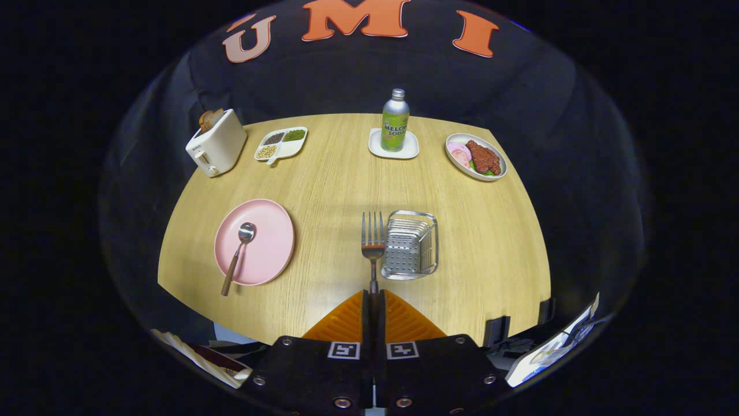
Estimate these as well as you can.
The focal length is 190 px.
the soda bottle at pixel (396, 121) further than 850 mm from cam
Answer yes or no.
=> No.
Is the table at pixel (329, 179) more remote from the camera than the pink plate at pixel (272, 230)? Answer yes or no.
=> Yes.
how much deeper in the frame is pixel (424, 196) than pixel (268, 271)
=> About 99 mm.
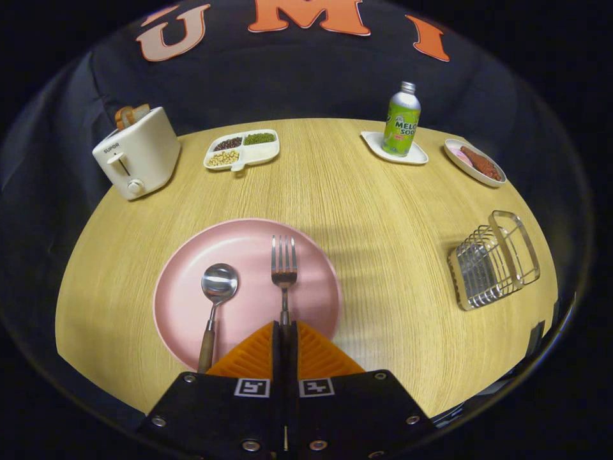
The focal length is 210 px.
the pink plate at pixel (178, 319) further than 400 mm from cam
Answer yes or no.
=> No.
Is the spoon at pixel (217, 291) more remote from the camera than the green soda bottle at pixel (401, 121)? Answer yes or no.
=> No.
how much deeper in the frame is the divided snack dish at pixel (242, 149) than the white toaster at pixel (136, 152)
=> About 139 mm.
